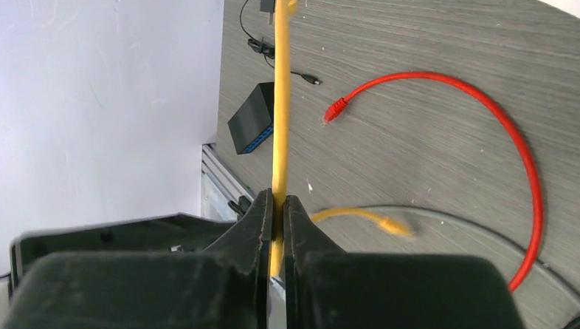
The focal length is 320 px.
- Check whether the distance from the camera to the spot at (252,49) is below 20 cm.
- No
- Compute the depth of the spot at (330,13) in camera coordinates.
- 37.4 cm
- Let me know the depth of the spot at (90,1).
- 53.0 cm
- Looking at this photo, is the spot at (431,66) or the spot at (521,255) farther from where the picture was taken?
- The spot at (431,66)
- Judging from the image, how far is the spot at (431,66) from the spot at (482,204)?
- 12.7 cm
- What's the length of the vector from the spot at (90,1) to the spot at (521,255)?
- 68.4 cm
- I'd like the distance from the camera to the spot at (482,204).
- 26.9 cm
